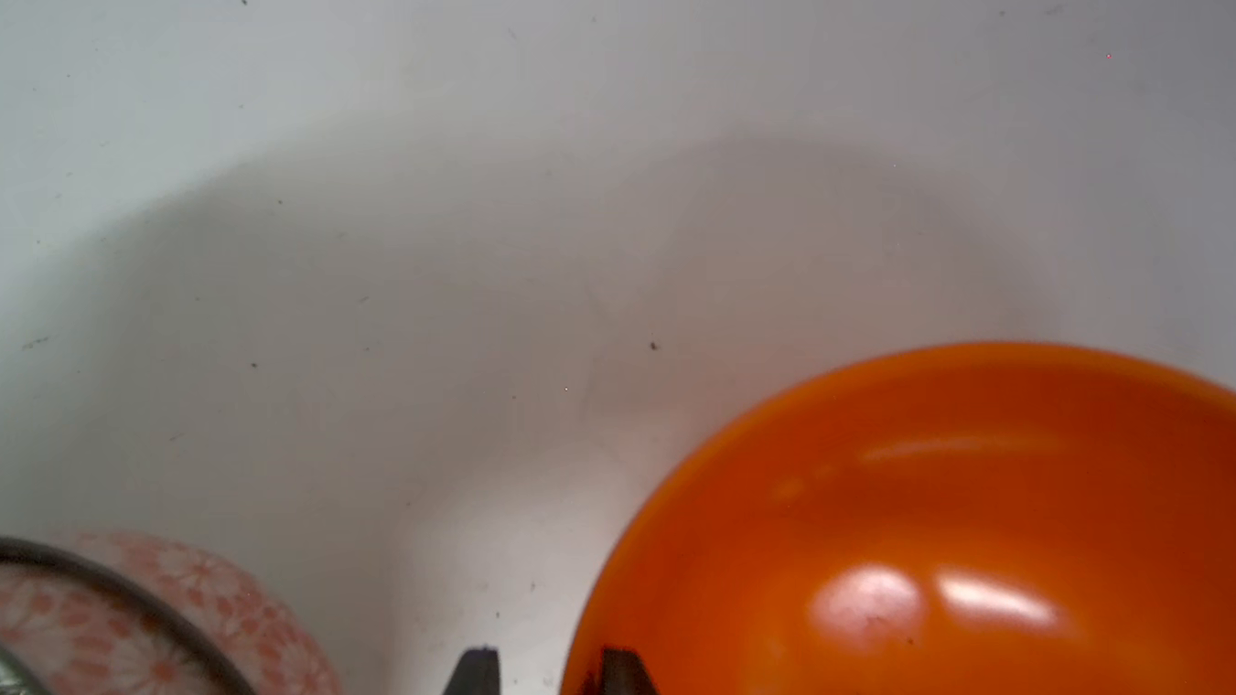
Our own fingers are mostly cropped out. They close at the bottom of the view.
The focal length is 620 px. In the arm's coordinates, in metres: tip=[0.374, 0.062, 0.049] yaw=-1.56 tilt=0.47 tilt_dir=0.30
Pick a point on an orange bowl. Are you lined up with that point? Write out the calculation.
Orange bowl: at (984, 595)
Spot straight below the gripper: (538, 685)
Offset right in the picture ≈ 0.072 m
Offset up in the picture ≈ 0.010 m
Picture right, in the arm's axes = (cos(yaw), sin(yaw)) = (cos(-1.56), sin(-1.56)) = (0.011, -1.000)
Picture up, in the arm's axes = (-sin(yaw), cos(yaw)) = (1.000, 0.011)
Move = offset right × picture right + offset up × picture up = 0.072 × (0.011, -1.000) + 0.010 × (1.000, 0.011) = (0.011, -0.072) m
Goal = tip + move = (0.374, 0.062) + (0.011, -0.072) = (0.385, -0.010) m
Distance to move = √(0.011² + (-0.072)²) = 0.073 m
Lined up (within 0.02 m)? 0.073 ≥ 0.02, so no
